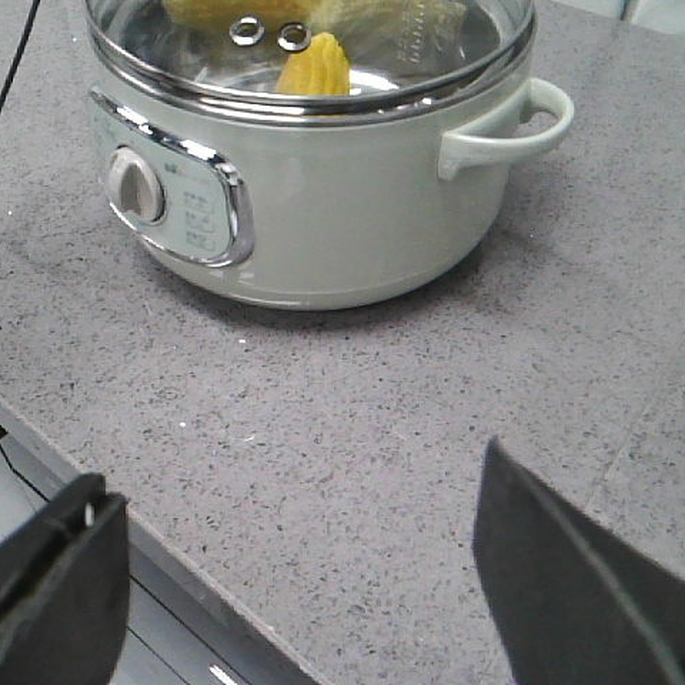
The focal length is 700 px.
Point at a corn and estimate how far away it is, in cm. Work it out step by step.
Pixel: (318, 70)
Opposite edges: (286, 64), (348, 64)
Apparent span = 348 − 286 = 62 px
Real span ≈ 4.0 cm
Distance = focal length × real span / apparent span = 700 × 4.0 / 62 = 45.2 cm
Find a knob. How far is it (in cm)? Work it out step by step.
Pixel: (134, 186)
Opposite edges: (110, 162), (162, 215)
Apparent span = √((162 − 110)² + (215 − 162)²) = 74 px
Real span ≈ 3.7 cm
Distance = focal length × real span / apparent span = 700 × 3.7 / 74 = 35.0 cm
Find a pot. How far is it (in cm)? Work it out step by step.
Pixel: (334, 189)
Opposite edges: (97, 154), (538, 154)
Apparent span = 538 − 97 = 441 px
Real span ≈ 22.2 cm
Distance = focal length × real span / apparent span = 700 × 22.2 / 441 = 35.2 cm
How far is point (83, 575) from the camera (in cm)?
9.5
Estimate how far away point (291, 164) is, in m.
0.315
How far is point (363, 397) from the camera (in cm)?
37.1
